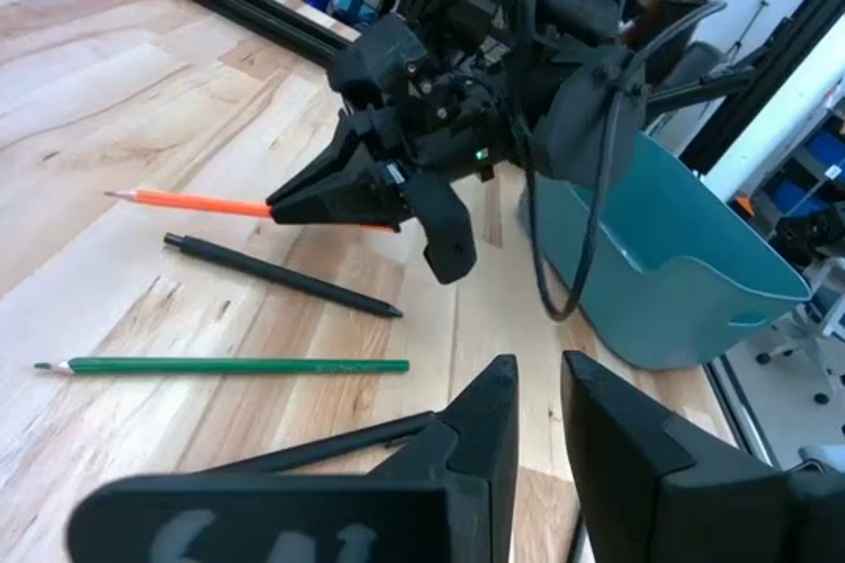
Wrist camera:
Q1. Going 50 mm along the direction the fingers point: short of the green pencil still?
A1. Yes

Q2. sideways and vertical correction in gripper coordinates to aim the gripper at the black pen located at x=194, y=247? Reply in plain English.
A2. Move 183 mm to the left and 24 mm down.

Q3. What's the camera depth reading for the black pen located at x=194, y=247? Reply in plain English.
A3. That's 293 mm.

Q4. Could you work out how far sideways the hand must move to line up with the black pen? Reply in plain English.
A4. Approximately 183 mm to the left.

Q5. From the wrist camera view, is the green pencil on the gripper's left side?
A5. Yes

